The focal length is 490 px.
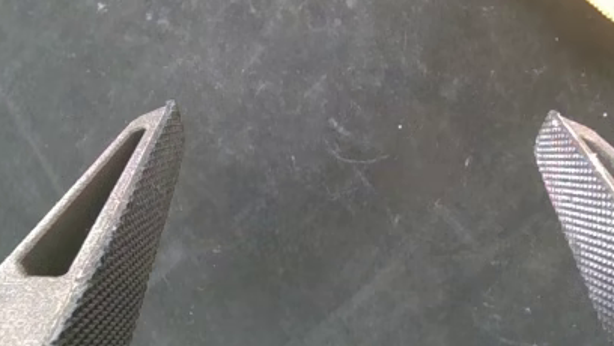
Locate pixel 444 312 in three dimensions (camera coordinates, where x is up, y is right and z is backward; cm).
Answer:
(-7.4, 7.3, -26.0)

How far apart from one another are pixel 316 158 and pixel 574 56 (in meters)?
0.15

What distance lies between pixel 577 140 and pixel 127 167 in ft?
0.34

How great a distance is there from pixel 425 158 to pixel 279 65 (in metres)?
0.10

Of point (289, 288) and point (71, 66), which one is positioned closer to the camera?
point (289, 288)

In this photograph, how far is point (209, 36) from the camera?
0.31 metres

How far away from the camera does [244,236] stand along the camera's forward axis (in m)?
0.29

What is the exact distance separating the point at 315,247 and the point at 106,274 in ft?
0.65

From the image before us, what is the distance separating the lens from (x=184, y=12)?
1.024 ft

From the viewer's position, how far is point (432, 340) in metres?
0.26

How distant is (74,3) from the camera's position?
13.26 inches

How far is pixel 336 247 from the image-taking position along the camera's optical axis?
27.8 cm

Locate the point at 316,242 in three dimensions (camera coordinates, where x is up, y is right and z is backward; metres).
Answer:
(-0.040, 0.006, -0.281)

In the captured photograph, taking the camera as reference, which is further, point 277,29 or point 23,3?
point 23,3

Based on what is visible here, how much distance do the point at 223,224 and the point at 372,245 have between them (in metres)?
0.09

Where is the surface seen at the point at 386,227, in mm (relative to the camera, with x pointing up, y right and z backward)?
(-30, 44, -271)

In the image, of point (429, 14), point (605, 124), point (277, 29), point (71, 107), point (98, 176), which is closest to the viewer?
point (98, 176)

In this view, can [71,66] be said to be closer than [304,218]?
No

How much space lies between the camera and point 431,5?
26.9cm

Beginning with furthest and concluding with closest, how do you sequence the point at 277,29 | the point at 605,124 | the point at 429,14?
the point at 277,29 > the point at 429,14 > the point at 605,124

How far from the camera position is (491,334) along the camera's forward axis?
9.97 inches

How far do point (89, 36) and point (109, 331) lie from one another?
29.2cm

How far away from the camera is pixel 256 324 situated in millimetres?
289
